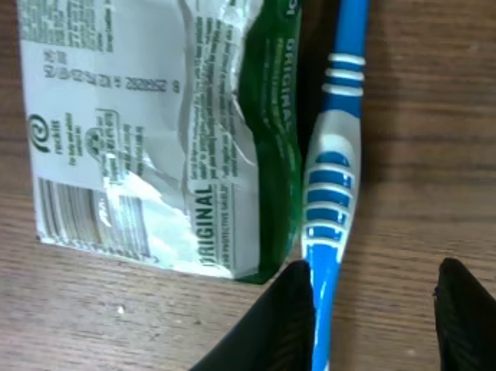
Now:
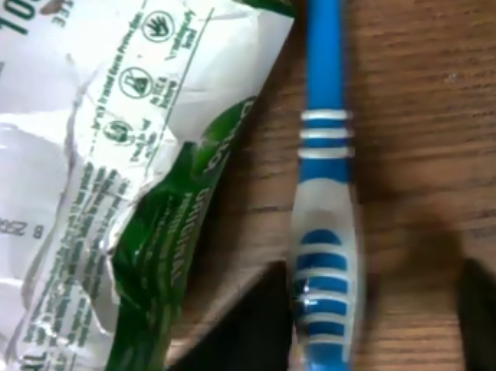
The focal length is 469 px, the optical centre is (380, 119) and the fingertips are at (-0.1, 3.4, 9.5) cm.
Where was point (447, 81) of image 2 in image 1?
[469, 51]
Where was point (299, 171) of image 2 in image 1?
[321, 102]
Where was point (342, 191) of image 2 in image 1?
[355, 124]
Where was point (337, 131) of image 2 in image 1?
[356, 74]
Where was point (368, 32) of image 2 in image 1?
out of view
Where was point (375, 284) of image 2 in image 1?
[374, 209]
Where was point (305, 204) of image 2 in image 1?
[323, 130]
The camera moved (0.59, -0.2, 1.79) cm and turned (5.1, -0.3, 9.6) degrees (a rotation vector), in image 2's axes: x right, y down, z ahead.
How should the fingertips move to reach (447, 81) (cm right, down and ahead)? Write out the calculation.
In image 1: (469, 51)
Lens distortion: small
Without the rotation = (469, 51) rotated by (-5.1, 0.3, -9.6) degrees = (462, 79)
Disparity in x = 462 − 447 = 15 px
Pixels from centre = 462 − 380 = 82 px
Depth = (focal length × move right − pixels from centre × move ahead) / disparity = (469 × 0.59 − 82 × 1.79) / 15 = (276.71 − 146.78) / 15 = 129.93 / 15 = 8.7 cm
Right of the camera = (x − centre x) × depth / focal length = (447 − 380) × 8.7 / 469 = 1.2 cm
Down from the camera = (y − centre y) × depth / focal length = (81 − 119) × 8.7 / 469 = -0.7 cm
Offset = (right, down, depth) − fingertips = (1.2, -0.7, 8.7) − (-0.1, 3.4, 9.5) = (1.3, -4.1, -0.8) cm
Would the fingertips close on that exact spot? no
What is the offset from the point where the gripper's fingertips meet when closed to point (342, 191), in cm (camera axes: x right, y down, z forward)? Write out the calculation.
In image 1: (355, 124)
Lens distortion: small
Without the rotation = (355, 124) rotated by (-5.1, 0.3, -9.6) degrees = (362, 170)
Disparity in y = 170 − 191 = -21 px
Pixels from centre = 170 − 119 = 51 px
Depth = (focal length × move down − pixels from centre × move ahead) / disparity = (469 × (-0.2) − 51 × 1.79) / (-21) = (-93.8 − 91.29) / (-21) = -185.09 / (-21) = 8.8 cm
Right of the camera = (x − centre x) × depth / focal length = (342 − 380) × 8.8 / 469 = -0.7 cm
Down from the camera = (y − centre y) × depth / focal length = (191 − 119) × 8.8 / 469 = 1.4 cm
Offset = (right, down, depth) − fingertips = (-0.7, 1.4, 8.8) − (-0.1, 3.4, 9.5) = (-0.6, -2.0, -0.7) cm
Would the fingertips close on that exact spot? no
